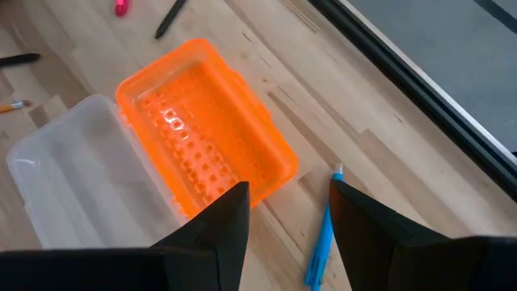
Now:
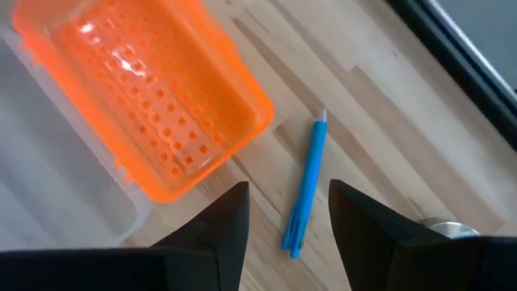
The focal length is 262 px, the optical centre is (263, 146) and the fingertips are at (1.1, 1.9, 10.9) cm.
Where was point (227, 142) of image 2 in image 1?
[260, 188]
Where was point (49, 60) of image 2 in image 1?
[134, 122]
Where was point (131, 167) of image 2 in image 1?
[184, 204]
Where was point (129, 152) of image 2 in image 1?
[183, 192]
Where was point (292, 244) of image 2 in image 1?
[312, 280]
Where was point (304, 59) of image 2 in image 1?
[323, 123]
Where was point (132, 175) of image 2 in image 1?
[185, 210]
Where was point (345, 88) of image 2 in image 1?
[358, 147]
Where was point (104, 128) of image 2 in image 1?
[166, 173]
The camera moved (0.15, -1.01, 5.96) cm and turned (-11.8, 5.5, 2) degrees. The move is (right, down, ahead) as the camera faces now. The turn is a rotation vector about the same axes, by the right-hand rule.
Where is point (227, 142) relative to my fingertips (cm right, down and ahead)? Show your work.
In image 1: (260, 188)
Lens distortion: small
With the camera's turn undone = (260, 188) rotated by (11.8, -5.5, -2) degrees = (235, 134)
Disparity in x = 235 − 227 = 8 px, too small to triangulate
Estimated depth ≈ 25.2 cm
Right of the camera = (x − centre x) × depth / focal length = (227 − 263) × 25.2 / 262 = -3.5 cm
Down from the camera = (y − centre y) × depth / focal length = (142 − 146) × 25.2 / 262 = -0.4 cm
Offset = (right, down, depth) − fingertips = (-3.5, -0.4, 25.2) − (1.1, 1.9, 10.9) = (-4.6, -2.3, 14.3) cm
Between the fingers? no
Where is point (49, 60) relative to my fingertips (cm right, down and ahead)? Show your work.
In image 1: (134, 122)
Lens distortion: small
With the camera's turn undone = (134, 122) rotated by (11.8, -5.5, -2) degrees = (93, 68)
Disparity in x = 93 − 49 = 44 px
Pixels from centre = 93 − 263 = -170 px
Depth = (focal length × move right − pixels from centre × move ahead) / disparity = (262 × 0.15 − (-170) × 5.96) / 44 = (39.3 − (-1013.2)) / 44 = 1052.5 / 44 = 23.9 cm
Right of the camera ≈ -19.8 cm
Down from the camera ≈ -7.9 cm
Offset = (right, down, depth) − fingertips = (-19.8, -7.9, 23.9) − (1.1, 1.9, 10.9) = (-20.9, -9.8, 13.0) cm
Between the fingers? no
